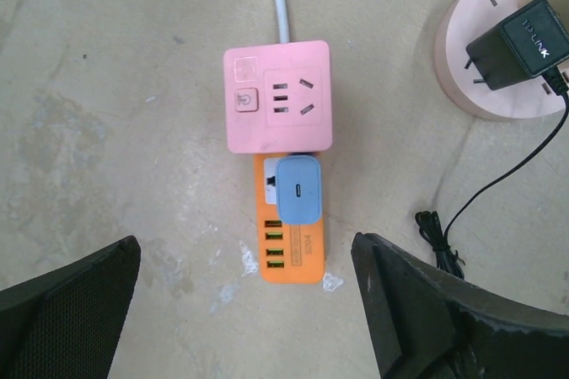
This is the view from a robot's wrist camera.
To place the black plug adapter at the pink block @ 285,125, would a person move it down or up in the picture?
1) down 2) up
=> 1) down
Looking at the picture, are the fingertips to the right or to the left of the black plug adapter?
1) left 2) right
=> 1) left
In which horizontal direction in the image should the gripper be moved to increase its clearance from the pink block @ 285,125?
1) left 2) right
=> 1) left
